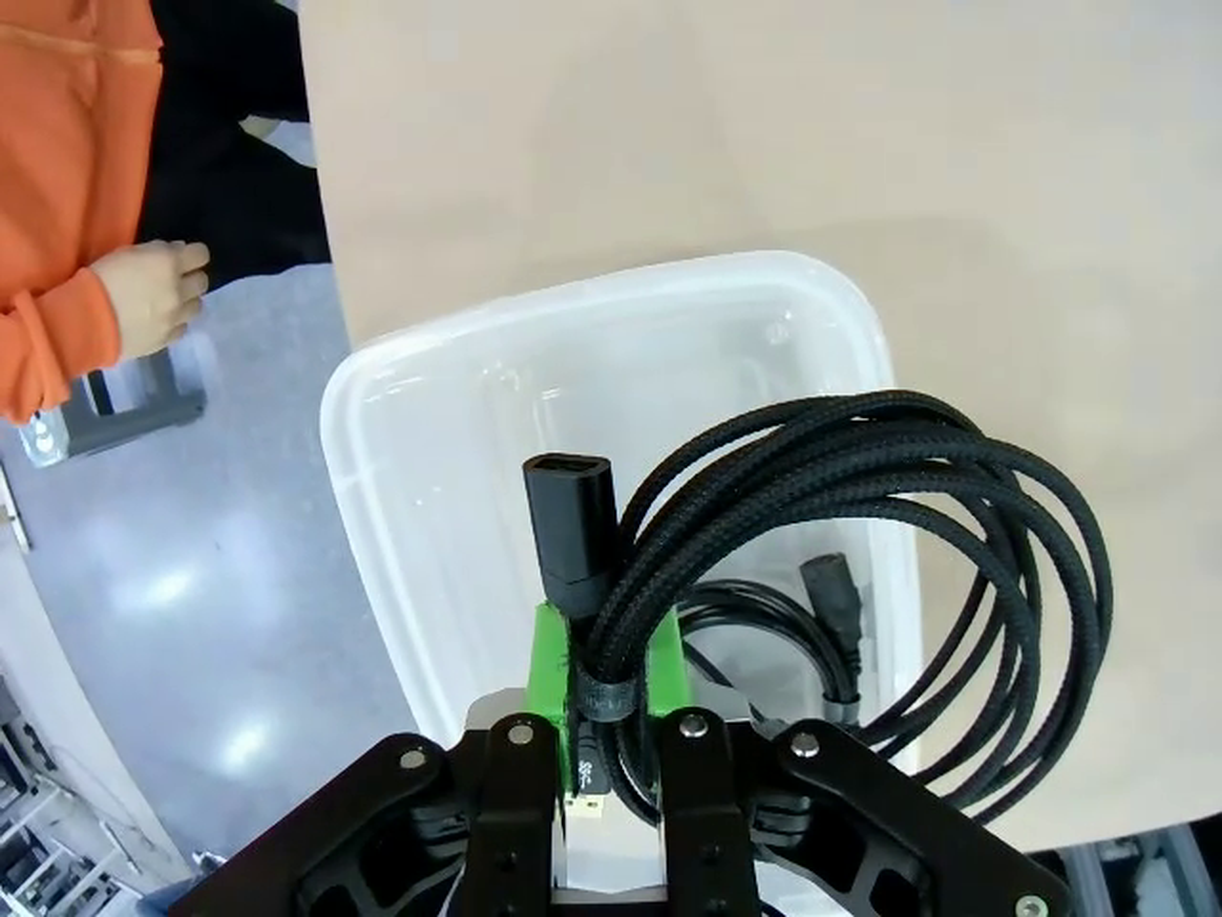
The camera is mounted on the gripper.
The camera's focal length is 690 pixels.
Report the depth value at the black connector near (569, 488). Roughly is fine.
I'd say 12 cm.
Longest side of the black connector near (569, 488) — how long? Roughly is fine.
About 3 cm, I think.
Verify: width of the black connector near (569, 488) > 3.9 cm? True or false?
False.
